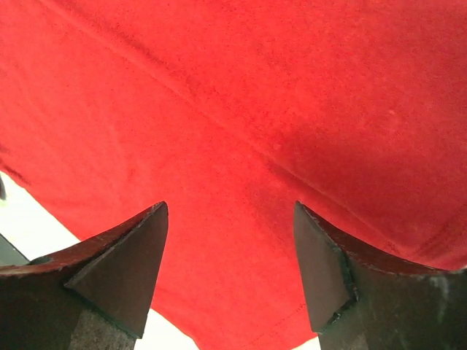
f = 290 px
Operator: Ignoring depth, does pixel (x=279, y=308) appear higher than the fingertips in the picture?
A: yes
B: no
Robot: B: no
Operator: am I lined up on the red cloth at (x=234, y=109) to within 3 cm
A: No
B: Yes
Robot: B: Yes
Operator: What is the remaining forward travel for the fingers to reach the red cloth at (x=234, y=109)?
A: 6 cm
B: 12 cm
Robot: A: 6 cm
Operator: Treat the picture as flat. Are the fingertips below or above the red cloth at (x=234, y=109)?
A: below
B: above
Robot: A: below
